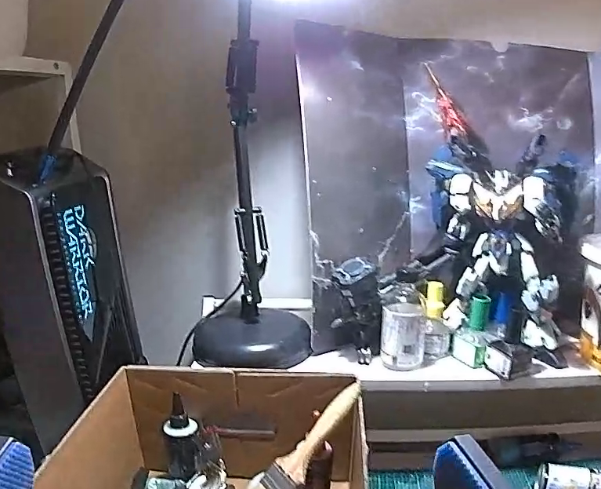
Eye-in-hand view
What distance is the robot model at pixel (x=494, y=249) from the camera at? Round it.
Roughly 52 cm.
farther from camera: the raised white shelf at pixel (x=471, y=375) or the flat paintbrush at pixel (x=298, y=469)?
The raised white shelf.
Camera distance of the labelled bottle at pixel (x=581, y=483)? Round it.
Roughly 45 cm.
